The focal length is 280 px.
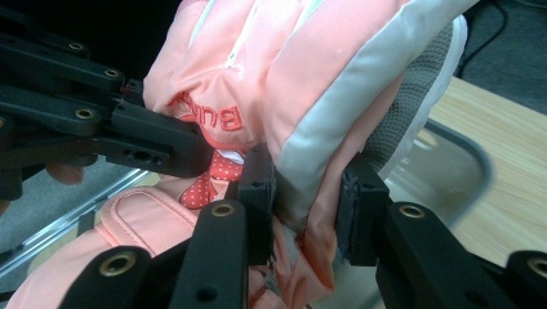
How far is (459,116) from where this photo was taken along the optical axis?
347mm

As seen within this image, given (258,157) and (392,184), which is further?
(392,184)

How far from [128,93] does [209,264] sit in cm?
10.2

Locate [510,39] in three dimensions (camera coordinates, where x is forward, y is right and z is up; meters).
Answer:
(1.192, 1.019, 0.498)

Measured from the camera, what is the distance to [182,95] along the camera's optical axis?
0.094m

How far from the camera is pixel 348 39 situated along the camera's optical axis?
0.212ft

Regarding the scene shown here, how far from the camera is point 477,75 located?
3.668 feet

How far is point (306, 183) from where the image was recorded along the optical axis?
80mm

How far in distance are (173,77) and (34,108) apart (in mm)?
41

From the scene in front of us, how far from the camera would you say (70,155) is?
0.087 meters

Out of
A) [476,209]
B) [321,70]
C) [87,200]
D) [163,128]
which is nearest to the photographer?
[321,70]

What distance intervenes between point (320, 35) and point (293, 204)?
4.8 centimetres

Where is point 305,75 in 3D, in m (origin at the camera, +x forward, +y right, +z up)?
(0.070, 0.008, 0.020)

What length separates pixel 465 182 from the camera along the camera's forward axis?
24.3 centimetres

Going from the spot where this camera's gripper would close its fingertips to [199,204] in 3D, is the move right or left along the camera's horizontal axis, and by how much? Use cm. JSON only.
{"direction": "left", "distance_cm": 3.4}

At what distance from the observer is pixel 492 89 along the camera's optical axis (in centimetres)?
106.5

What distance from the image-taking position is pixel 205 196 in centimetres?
9.6

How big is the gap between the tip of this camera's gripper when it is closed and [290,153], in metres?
0.038

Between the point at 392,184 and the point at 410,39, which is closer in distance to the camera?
the point at 410,39

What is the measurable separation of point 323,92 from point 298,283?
6.2 cm

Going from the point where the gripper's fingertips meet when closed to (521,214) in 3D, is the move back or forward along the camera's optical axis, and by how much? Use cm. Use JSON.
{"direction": "forward", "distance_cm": 15.9}

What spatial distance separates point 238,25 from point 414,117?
7.3 cm

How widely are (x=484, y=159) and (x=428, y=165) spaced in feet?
0.211

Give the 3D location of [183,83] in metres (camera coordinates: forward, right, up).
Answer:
(0.091, -0.029, 0.024)

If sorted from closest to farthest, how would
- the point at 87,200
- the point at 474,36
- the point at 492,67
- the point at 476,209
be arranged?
the point at 476,209 < the point at 87,200 < the point at 492,67 < the point at 474,36

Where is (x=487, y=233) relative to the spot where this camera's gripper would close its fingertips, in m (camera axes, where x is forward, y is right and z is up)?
(0.156, 0.198, -0.068)

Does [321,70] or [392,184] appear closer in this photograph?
[321,70]
